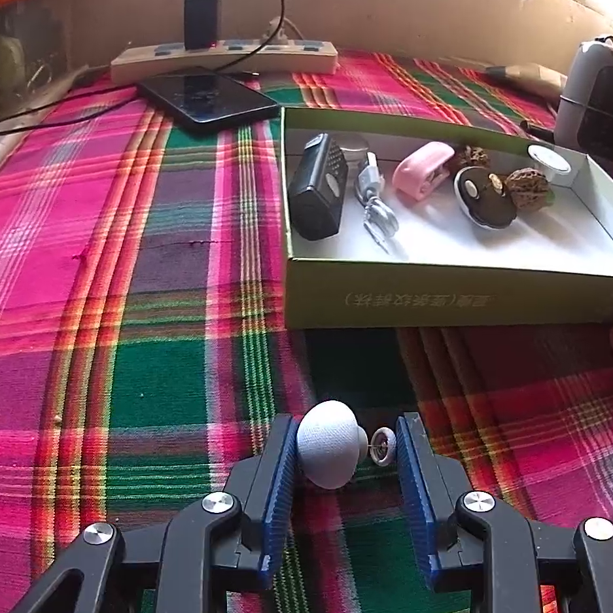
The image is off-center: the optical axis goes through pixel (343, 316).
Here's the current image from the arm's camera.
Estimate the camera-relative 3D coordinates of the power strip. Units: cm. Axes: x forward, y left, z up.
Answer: (36.0, 5.2, 28.3)
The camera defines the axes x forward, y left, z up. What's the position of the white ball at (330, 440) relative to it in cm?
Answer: (10.6, 0.4, -3.2)
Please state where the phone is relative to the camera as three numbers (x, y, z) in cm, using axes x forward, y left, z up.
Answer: (26.9, 10.9, 17.1)
